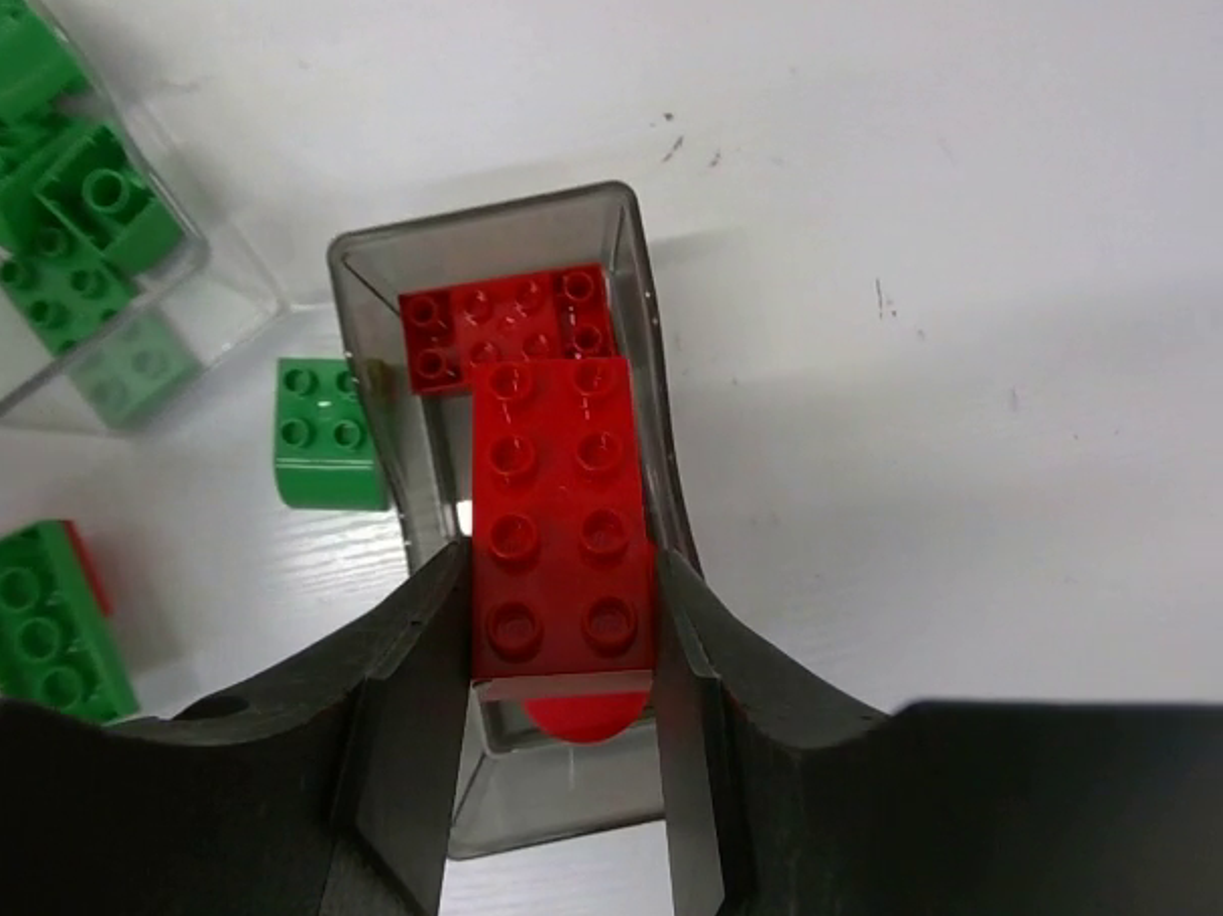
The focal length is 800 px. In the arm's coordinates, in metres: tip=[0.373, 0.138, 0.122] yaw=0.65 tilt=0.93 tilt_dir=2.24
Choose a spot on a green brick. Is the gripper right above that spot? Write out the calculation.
Green brick: at (27, 602)
Going straight down, the gripper lands at: (563, 568)
Offset right in the image ~ -0.166 m
Offset up in the image ~ -0.016 m
Image right, in the arm's axes = (cos(yaw), sin(yaw)) = (cos(0.65), sin(0.65)) = (0.796, 0.605)
Image up, in the arm's axes = (-sin(yaw), cos(yaw)) = (-0.605, 0.796)
Move = offset right * image right + offset up * image up = -0.166 * (0.796, 0.605) + (-0.016) * (-0.605, 0.796) = (-0.122, -0.113) m
Target = tip + move = (0.373, 0.138) + (-0.122, -0.113) = (0.251, 0.025) m
Distance to move = sqrt((-0.122)**2 + (-0.113)**2) = 0.166 m
Lined up (within 0.02 m)? 0.166 >= 0.02, so no
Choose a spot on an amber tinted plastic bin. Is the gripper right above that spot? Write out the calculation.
Amber tinted plastic bin: at (533, 785)
Going straight down, the gripper lands at: (563, 568)
Offset right in the image ~ -0.014 m
Offset up in the image ~ -0.067 m
Image right, in the arm's axes = (cos(yaw), sin(yaw)) = (cos(0.65), sin(0.65)) = (0.796, 0.605)
Image up, in the arm's axes = (-sin(yaw), cos(yaw)) = (-0.605, 0.796)
Move = offset right * image right + offset up * image up = -0.014 * (0.796, 0.605) + (-0.067) * (-0.605, 0.796) = (0.029, -0.062) m
Target = tip + move = (0.373, 0.138) + (0.029, -0.062) = (0.402, 0.076) m
Distance to move = sqrt(0.029**2 + (-0.062)**2) = 0.068 m
Lined up (within 0.02 m)? 0.068 >= 0.02, so no
